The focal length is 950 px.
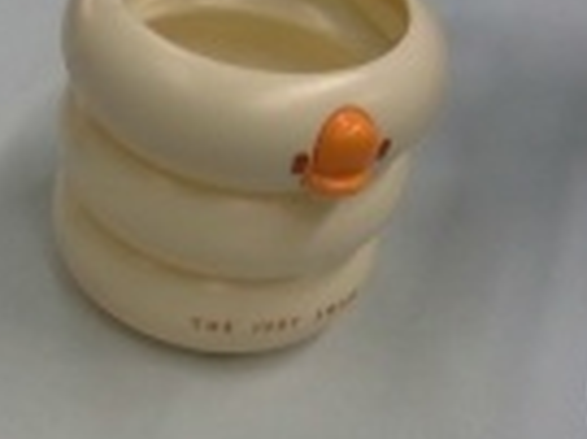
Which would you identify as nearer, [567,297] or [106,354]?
[106,354]

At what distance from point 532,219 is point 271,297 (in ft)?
0.451

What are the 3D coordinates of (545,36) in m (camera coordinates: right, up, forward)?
(0.110, 0.084, 0.470)

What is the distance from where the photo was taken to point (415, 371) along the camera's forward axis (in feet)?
1.000

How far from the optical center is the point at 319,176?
23.4cm

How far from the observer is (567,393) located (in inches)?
12.31

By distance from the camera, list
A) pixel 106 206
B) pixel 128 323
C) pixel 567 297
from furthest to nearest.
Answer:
pixel 567 297, pixel 128 323, pixel 106 206

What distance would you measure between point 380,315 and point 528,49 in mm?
191

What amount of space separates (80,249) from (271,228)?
0.063 m

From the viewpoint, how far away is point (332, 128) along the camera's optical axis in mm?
229

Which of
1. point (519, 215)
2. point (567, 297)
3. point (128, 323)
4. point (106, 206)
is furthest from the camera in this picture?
point (519, 215)

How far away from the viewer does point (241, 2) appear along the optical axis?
29.3cm

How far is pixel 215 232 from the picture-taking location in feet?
0.816

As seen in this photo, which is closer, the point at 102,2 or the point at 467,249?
the point at 102,2

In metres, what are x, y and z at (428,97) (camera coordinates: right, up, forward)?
(0.032, 0.031, 0.254)

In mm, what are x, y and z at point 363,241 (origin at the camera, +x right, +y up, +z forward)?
(18, -6, 277)

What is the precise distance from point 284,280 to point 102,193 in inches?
2.21

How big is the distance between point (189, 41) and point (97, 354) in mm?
100

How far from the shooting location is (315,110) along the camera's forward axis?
229 mm

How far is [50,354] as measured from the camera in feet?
0.901

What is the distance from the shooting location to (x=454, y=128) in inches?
15.84

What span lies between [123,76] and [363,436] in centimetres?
12.6
